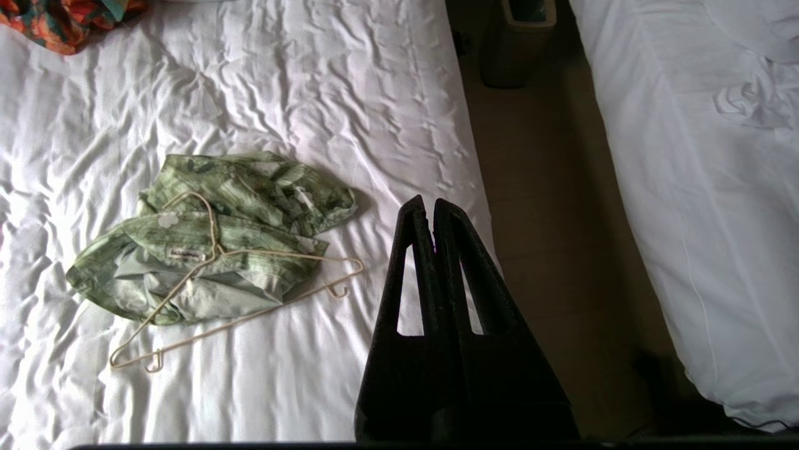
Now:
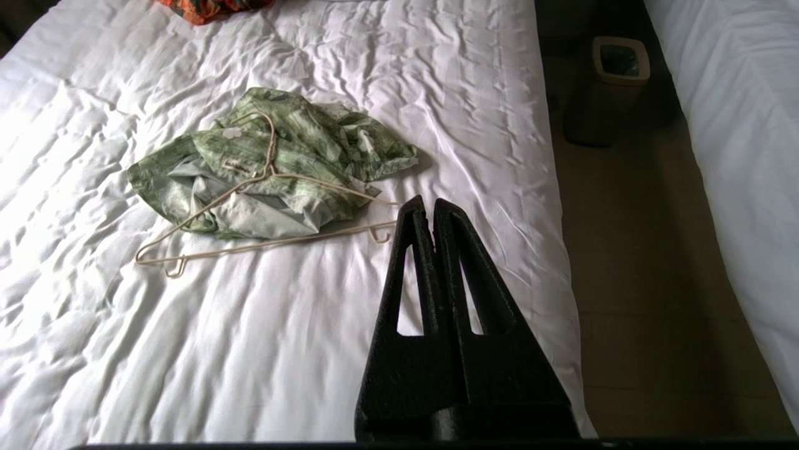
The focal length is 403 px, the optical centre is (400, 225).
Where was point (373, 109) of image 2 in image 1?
[300, 146]
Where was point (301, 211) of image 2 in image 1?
[260, 286]
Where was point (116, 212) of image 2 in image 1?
[68, 316]
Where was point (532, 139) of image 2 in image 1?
[457, 154]
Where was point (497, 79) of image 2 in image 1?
[416, 89]
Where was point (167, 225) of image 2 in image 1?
[129, 322]
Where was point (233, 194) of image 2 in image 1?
[188, 280]
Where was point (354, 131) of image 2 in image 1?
[290, 186]
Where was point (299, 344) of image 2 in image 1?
[292, 409]
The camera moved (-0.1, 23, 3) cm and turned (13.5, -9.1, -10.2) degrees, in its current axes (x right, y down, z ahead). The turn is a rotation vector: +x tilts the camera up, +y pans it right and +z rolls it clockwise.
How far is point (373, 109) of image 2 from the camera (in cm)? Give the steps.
Same point in image 1: (300, 146)
Lens distortion: small
With the camera's turn undone = (300, 146) rotated by (-13.5, 9.1, 10.2) degrees = (374, 232)
Disparity in y = 232 − 109 = 123 px
Pixels from centre = 232 − 225 = 7 px
Depth = (focal length × move down − pixels from centre × move ahead) / disparity = (403 × 23 − 7 × 3) / 123 = (9269 − 21) / 123 = 9248 / 123 = 75.2 cm
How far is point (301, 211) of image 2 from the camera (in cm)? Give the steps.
Same point in image 1: (260, 286)
Lens distortion: small
With the camera's turn undone = (260, 286) rotated by (-13.5, 9.1, 10.2) degrees = (306, 362)
Disparity in y = 362 − 211 = 151 px
Pixels from centre = 362 − 225 = 137 px
Depth = (focal length × move down − pixels from centre × move ahead) / disparity = (403 × 23 − 137 × 3) / 151 = (9269 − 411) / 151 = 8858 / 151 = 58.7 cm
